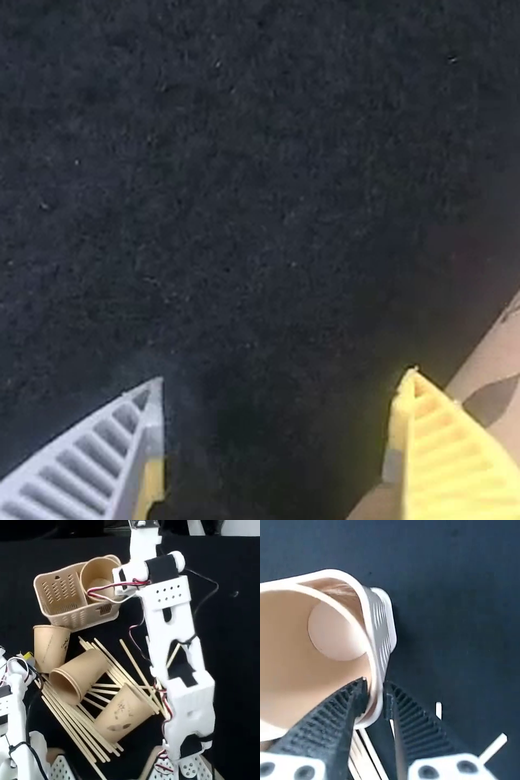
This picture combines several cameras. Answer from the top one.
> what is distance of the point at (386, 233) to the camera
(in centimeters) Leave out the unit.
16.5
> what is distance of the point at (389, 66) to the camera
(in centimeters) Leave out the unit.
17.2
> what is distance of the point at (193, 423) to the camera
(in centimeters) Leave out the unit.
14.7
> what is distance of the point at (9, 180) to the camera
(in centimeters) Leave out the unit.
14.5
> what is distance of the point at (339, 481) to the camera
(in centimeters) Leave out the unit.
15.3
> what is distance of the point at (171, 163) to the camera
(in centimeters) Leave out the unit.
15.4
